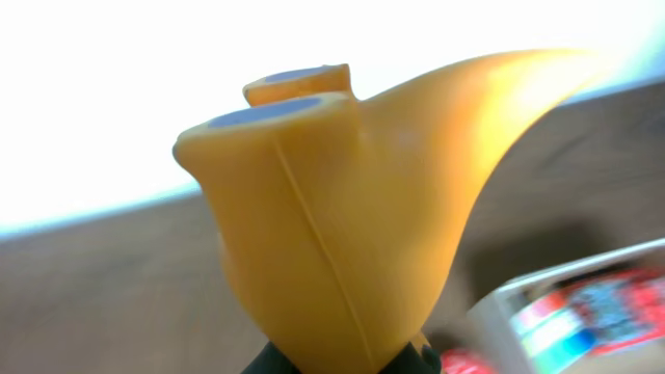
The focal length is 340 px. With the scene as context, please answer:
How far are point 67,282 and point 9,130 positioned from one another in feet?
0.653

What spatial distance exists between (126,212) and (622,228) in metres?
0.658

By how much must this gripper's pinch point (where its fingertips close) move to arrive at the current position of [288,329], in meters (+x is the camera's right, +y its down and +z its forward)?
(-0.008, -0.005, -0.027)

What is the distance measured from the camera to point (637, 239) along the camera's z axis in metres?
0.404

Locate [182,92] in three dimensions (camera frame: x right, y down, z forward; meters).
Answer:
(-0.165, -0.102, 0.363)

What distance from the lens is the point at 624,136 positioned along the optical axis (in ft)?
1.560

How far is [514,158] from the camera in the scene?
47.2 cm

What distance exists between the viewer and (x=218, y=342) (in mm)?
385

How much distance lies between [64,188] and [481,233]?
22.09 inches

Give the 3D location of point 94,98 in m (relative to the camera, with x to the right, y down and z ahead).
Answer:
(-0.249, -0.092, 0.345)

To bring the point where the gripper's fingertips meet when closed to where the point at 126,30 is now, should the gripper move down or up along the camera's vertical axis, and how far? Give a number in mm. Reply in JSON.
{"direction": "up", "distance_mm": 171}

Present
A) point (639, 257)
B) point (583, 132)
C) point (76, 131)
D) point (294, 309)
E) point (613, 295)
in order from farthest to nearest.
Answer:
1. point (583, 132)
2. point (76, 131)
3. point (639, 257)
4. point (613, 295)
5. point (294, 309)

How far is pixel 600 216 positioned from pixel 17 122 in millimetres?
682

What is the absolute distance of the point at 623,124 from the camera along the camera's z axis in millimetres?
486

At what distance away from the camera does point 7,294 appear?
43.3 centimetres

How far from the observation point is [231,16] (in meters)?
0.300

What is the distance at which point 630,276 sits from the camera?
32.6 centimetres

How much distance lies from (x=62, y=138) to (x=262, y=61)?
9.89 inches

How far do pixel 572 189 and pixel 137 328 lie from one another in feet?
1.888

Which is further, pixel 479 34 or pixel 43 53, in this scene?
pixel 479 34

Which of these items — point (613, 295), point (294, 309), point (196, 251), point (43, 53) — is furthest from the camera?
point (196, 251)

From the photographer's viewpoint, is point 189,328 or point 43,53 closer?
point 43,53

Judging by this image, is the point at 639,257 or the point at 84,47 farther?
the point at 639,257

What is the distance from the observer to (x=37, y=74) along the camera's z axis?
31.1cm

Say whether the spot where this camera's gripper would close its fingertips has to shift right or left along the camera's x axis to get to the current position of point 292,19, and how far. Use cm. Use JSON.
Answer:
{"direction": "left", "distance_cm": 3.9}

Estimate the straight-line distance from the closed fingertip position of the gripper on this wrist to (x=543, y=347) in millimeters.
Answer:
306

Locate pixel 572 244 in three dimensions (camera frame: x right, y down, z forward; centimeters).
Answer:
(28.9, 7.0, 40.8)
